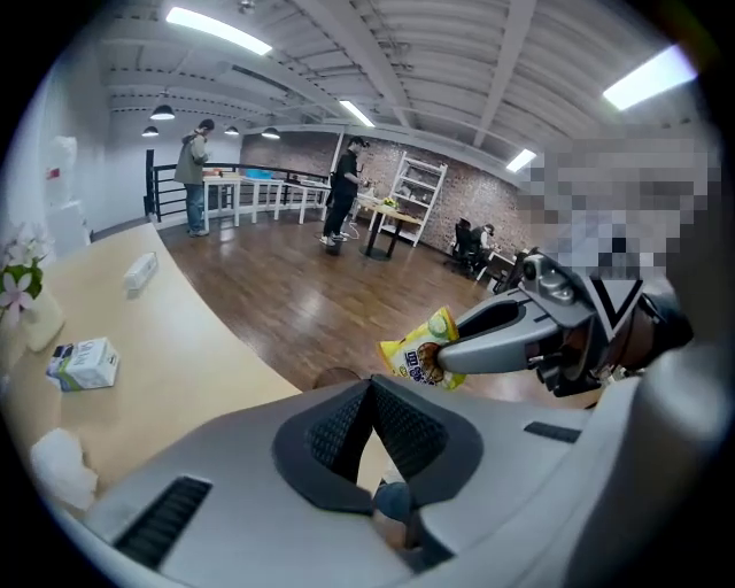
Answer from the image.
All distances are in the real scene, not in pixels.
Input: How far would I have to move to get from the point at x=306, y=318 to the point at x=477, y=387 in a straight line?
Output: 1.47 m
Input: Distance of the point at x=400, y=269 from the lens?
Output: 2.58 m
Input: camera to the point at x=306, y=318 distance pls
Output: 1.27 m
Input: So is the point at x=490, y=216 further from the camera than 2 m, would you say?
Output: Yes
